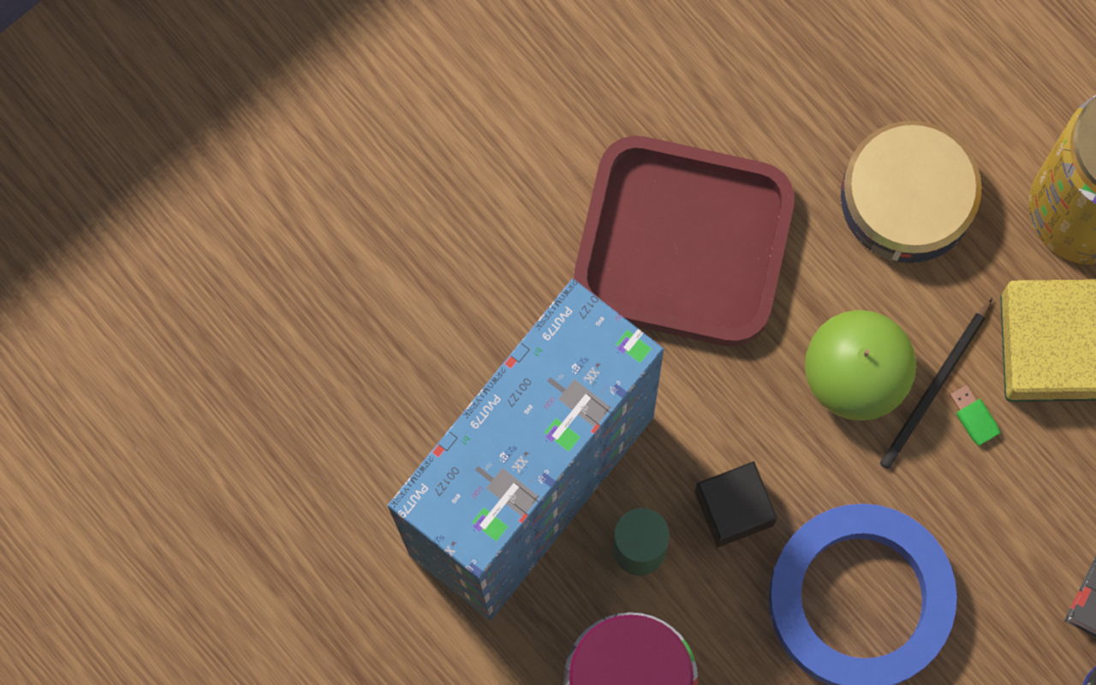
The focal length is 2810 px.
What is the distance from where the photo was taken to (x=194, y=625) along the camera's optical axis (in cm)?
172.1

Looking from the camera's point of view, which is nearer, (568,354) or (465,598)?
(568,354)

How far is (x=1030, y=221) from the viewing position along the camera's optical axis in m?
1.769

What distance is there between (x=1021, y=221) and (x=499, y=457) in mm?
427

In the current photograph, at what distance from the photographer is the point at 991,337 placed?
1.754 metres

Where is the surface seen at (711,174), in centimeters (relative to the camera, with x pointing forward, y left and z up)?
(177.4, -10.3, 10.6)

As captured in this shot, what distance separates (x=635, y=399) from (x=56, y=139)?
0.444 metres

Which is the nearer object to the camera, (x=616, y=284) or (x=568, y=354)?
(x=568, y=354)

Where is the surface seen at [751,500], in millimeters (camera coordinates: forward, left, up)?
(1696, -123, -95)

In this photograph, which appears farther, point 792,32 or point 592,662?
point 792,32

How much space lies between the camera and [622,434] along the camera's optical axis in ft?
5.419

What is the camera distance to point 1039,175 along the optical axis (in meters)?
1.728

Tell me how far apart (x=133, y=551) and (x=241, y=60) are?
0.322 metres

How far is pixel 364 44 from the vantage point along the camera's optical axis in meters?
1.797

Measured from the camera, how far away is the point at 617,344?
5.058ft

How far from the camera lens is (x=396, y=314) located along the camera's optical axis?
1760mm

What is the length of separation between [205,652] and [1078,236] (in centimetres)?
59.0
